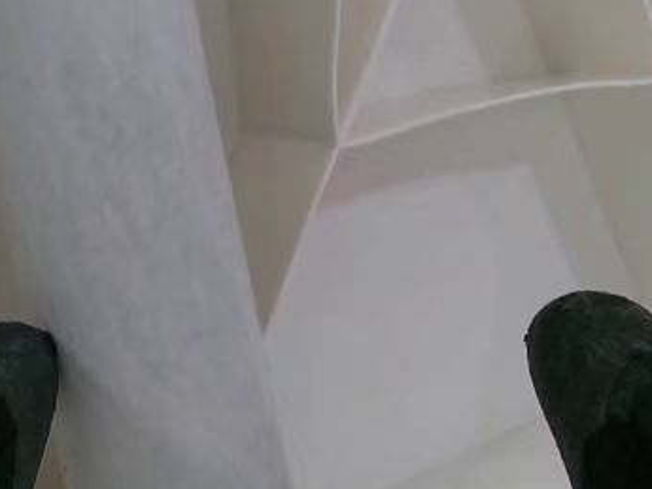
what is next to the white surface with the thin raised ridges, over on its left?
a wide pale grey band
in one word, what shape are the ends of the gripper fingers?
rounded
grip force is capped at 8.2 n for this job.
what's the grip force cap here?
the grip force is capped at 8.2 n.
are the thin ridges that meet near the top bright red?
no, the thin ridges are white.
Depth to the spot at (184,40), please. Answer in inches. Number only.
3.8
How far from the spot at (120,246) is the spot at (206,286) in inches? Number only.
0.6
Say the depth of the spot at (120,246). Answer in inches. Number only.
3.8
